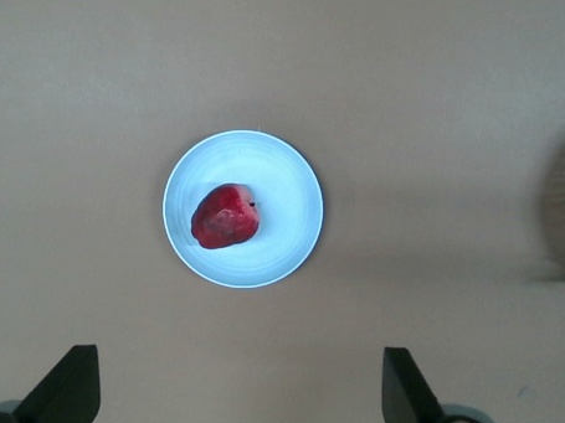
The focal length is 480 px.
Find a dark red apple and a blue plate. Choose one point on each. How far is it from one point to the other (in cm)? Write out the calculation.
Dark red apple: pixel (226, 213), depth ≈ 55.6 cm
Blue plate: pixel (251, 158), depth ≈ 60.7 cm
Offset across the image ≈ 7.3 cm
Depth offset = 60.7 - 55.6 = 5.1 cm
Straight-line distance = √(offset across the image² + depth offset²) = √(7.3² + 5.1²) = 8.9 cm
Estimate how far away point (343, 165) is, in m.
0.616
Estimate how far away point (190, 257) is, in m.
0.614
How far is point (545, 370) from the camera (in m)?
0.648
